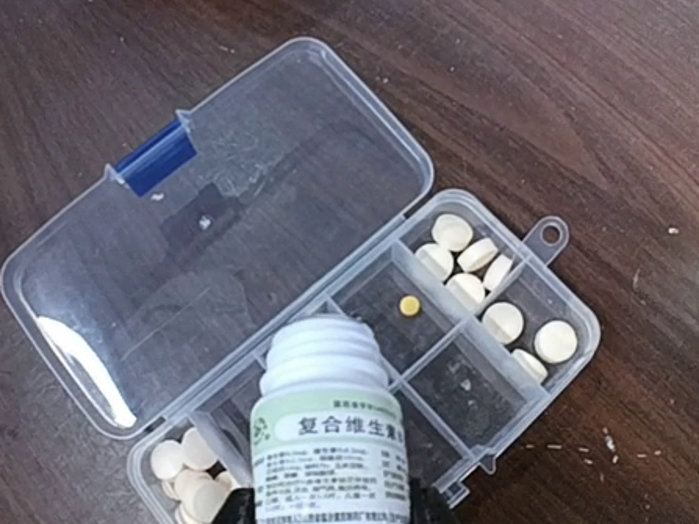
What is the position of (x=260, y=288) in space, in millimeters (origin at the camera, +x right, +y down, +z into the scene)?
(-28, 8, 165)

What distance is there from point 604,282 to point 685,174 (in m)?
0.06

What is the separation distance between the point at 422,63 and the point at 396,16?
28mm

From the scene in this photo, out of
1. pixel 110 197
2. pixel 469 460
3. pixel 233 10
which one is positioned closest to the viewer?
pixel 469 460

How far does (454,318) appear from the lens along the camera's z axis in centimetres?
14.5

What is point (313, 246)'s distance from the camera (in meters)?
0.17

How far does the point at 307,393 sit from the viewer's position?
0.09m

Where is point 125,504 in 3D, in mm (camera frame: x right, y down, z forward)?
(-69, 77, 145)

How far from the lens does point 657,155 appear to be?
17.0 cm

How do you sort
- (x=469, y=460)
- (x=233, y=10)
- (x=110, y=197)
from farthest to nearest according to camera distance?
(x=233, y=10) > (x=110, y=197) > (x=469, y=460)

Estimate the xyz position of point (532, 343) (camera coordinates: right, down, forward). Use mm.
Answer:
(54, 24, 149)

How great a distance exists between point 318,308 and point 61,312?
0.308 feet

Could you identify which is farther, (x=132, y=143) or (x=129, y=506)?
(x=132, y=143)

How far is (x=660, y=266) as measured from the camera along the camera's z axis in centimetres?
15.7

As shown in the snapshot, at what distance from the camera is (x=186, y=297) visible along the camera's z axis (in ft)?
0.54

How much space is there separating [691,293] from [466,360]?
0.09 metres

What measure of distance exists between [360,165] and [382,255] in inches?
1.56

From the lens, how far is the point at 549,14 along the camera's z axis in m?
0.20

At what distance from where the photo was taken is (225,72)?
0.644 feet

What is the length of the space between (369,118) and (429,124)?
0.069 ft

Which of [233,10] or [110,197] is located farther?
[233,10]

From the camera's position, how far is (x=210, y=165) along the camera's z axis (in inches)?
7.17

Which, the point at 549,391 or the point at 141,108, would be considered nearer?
the point at 549,391
